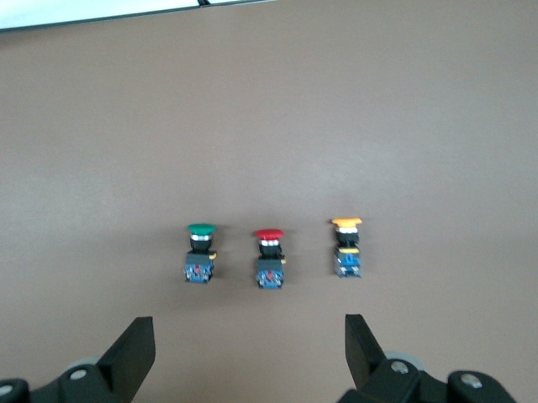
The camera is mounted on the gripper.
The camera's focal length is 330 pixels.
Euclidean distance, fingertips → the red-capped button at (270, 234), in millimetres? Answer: Roughly 273 millimetres.
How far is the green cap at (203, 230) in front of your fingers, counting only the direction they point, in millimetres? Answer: Approx. 279 millimetres.
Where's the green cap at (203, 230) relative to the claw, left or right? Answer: The green cap at (203, 230)? left.
